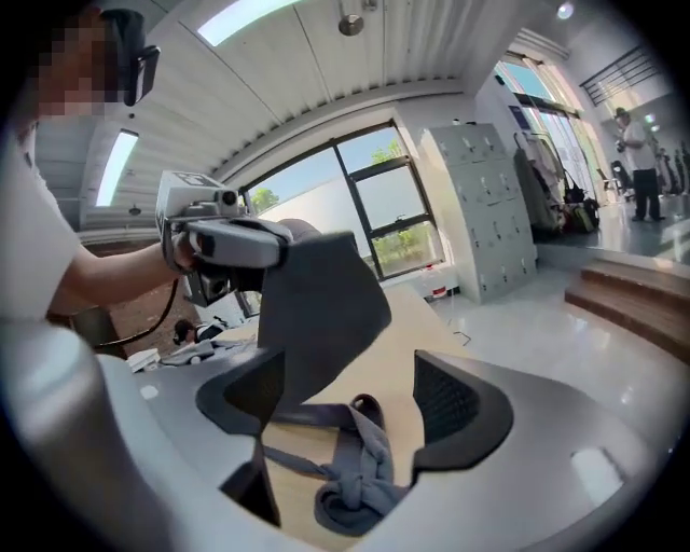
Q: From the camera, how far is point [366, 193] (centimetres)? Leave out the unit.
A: 205
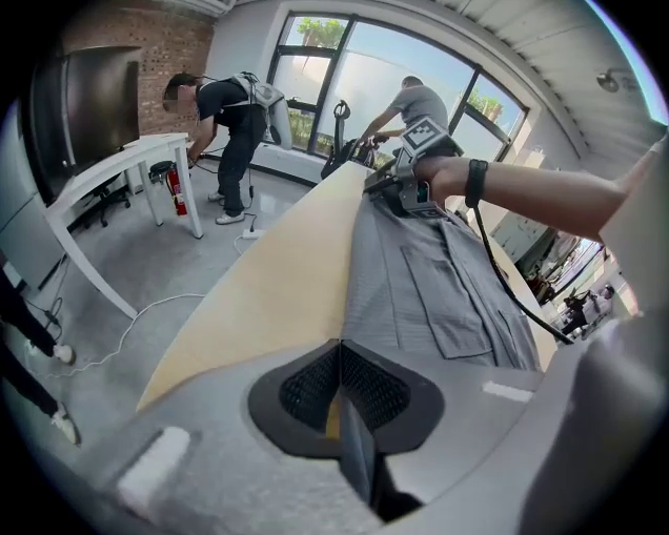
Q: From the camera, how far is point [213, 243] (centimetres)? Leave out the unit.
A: 105
